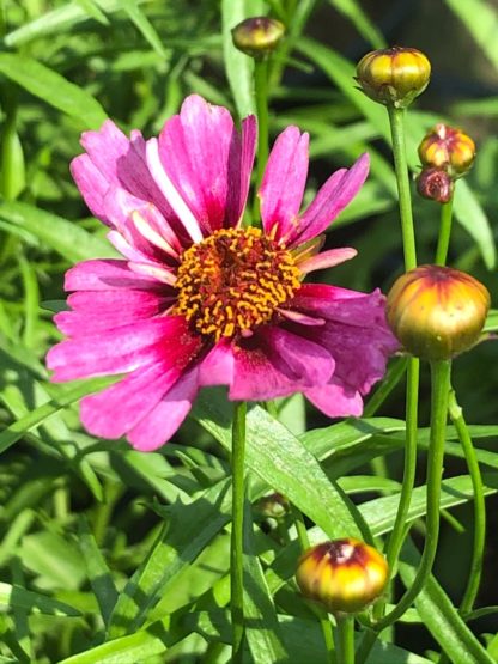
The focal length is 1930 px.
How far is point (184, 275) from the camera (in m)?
0.238
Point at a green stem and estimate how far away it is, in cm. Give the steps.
Position in the image: (432, 487)
Endpoints: (392, 623), (447, 360)
Size in pixels = √((447 − 392)² + (623 − 360)²) = 269 px
Real size ≈ 2.9 cm
Depth = focal length × real size ÷ size in pixels = 1930 × 2.9 ÷ 269 = 20.8 cm
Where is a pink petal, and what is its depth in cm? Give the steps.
Position in the image: (121, 348)
Endpoints: (47, 365), (198, 337)
Size in pixels = √((198 − 47)² + (365 − 337)²) = 154 px
Real size ≈ 1.8 cm
Depth = focal length × real size ÷ size in pixels = 1930 × 1.8 ÷ 154 = 22.6 cm
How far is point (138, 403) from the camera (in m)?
0.214
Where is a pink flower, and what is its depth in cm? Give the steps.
Position in the image: (211, 280)
Endpoints: (101, 129), (328, 414)
Size in pixels = √((328 − 101)² + (414 − 129)²) = 364 px
Real size ≈ 4.4 cm
Depth = focal length × real size ÷ size in pixels = 1930 × 4.4 ÷ 364 = 23.3 cm
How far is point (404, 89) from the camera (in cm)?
22.7
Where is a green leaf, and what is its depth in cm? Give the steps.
Position in the image: (283, 464)
Endpoints: (201, 394), (366, 536)
Size in pixels = √((366 − 201)² + (536 − 394)²) = 218 px
Real size ≈ 2.7 cm
Depth = focal length × real size ÷ size in pixels = 1930 × 2.7 ÷ 218 = 23.9 cm
